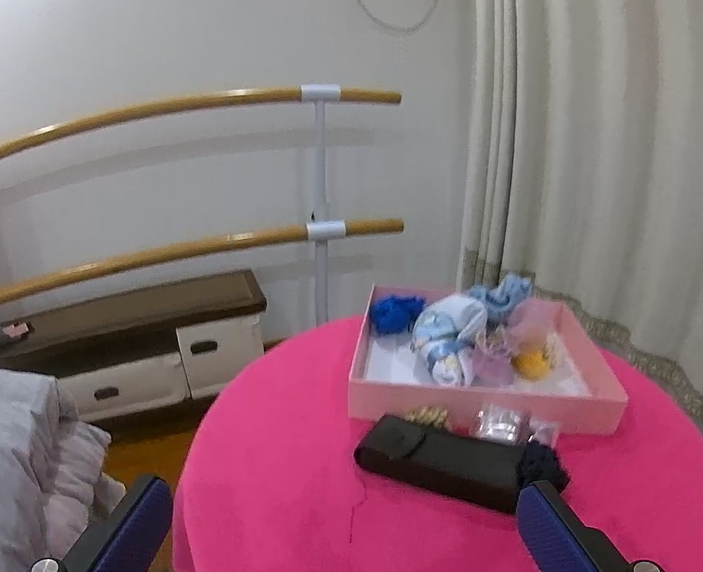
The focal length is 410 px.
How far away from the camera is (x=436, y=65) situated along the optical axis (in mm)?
1502

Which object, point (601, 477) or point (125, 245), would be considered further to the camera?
point (125, 245)

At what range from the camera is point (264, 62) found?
1351 millimetres

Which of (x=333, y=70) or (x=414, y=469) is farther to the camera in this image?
(x=333, y=70)

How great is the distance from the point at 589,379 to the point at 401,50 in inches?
56.48

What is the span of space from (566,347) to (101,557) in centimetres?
60.2

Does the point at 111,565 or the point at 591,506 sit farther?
the point at 591,506

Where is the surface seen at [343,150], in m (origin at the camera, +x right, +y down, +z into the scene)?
(-0.028, -0.518, 1.548)

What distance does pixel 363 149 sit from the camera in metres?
1.566

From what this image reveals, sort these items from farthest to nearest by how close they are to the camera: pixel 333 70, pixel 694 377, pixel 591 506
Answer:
pixel 333 70 → pixel 694 377 → pixel 591 506

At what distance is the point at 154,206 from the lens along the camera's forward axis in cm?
143.7

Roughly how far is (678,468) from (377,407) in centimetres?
34.5

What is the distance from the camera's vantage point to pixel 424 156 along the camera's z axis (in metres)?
1.639

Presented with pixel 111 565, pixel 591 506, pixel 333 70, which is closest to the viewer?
pixel 111 565

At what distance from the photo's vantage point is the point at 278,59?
4.458ft

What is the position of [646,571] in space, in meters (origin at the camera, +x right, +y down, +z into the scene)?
(0.062, 0.054, 0.055)

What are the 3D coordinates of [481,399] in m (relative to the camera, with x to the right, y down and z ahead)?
(0.128, 0.108, 0.388)

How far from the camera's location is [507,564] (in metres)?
0.241

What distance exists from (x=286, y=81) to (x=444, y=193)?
0.785 meters

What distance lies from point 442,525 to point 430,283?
159.5 centimetres

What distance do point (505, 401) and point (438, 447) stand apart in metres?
0.093

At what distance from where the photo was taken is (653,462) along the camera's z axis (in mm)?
325

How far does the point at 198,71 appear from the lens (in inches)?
51.18
